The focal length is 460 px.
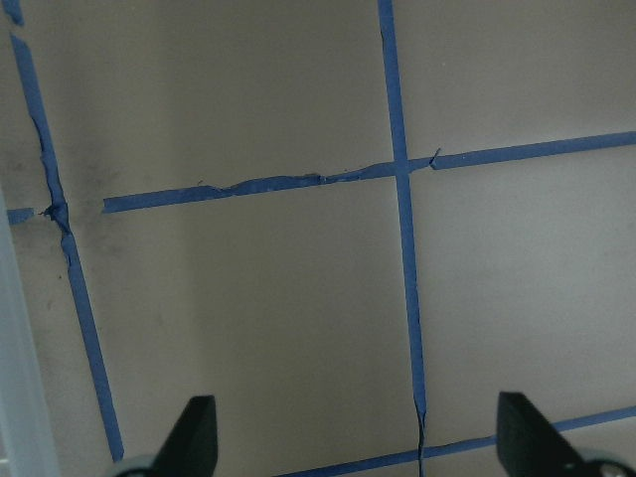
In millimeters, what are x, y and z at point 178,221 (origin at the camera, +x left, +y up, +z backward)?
(103, 10, -324)

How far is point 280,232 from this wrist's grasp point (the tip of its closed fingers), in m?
0.190

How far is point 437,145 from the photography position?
335 mm

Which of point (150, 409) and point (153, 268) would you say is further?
point (150, 409)

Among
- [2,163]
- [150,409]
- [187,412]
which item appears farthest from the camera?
[150,409]

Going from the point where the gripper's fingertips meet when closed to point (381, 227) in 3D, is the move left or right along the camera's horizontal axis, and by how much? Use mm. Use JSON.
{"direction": "right", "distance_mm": 32}

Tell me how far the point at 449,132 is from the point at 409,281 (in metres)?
0.115

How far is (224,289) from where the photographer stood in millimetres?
338

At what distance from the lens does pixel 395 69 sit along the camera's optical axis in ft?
1.051

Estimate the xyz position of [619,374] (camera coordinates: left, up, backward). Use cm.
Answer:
(-25.5, -12.0, -39.5)

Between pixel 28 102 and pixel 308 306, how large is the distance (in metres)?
0.234

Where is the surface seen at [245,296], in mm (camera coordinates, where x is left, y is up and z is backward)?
(58, -45, -341)

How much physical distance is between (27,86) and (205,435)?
27.4cm

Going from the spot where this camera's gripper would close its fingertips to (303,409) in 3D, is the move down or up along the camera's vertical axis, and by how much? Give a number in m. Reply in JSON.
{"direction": "down", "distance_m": 0.079}

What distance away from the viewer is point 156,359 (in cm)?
34.2

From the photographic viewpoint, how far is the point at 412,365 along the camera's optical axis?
36.9 cm

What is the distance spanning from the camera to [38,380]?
33.4cm

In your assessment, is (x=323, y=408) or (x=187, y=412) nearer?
(x=187, y=412)

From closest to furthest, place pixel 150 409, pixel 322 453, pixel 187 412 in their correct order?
1. pixel 187 412
2. pixel 150 409
3. pixel 322 453

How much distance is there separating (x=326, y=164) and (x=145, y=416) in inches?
9.27

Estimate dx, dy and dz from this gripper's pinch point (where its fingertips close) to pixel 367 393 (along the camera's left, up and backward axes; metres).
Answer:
(-0.024, -0.067, -0.209)

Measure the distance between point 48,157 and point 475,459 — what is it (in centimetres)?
40.8

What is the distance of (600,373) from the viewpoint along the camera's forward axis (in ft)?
1.286

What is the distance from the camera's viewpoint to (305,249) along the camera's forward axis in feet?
1.112

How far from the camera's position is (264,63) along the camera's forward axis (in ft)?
1.016

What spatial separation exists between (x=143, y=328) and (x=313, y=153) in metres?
0.178

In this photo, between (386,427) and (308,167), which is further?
(386,427)
